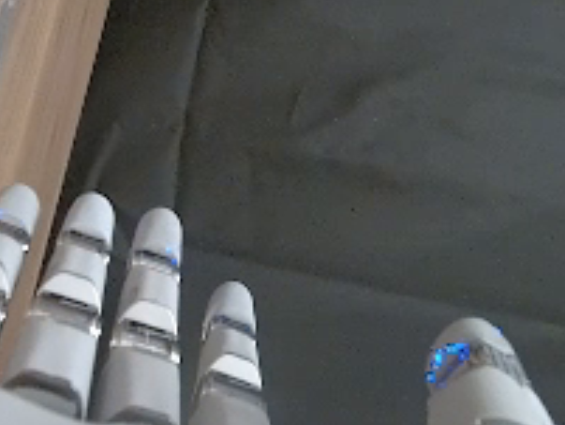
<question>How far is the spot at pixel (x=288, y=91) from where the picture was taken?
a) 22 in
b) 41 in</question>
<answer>a) 22 in</answer>
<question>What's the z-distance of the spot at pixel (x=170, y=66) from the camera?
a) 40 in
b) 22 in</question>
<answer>b) 22 in</answer>
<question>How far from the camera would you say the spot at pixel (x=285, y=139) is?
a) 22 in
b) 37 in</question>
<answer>a) 22 in</answer>
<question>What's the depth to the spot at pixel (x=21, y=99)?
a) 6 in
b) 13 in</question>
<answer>b) 13 in</answer>
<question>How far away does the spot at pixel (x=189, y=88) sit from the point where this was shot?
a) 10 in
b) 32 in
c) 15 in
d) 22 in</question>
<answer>d) 22 in</answer>
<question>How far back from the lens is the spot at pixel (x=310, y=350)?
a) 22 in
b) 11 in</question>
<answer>a) 22 in</answer>
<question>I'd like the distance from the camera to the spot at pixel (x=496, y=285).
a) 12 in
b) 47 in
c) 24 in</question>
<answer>c) 24 in</answer>
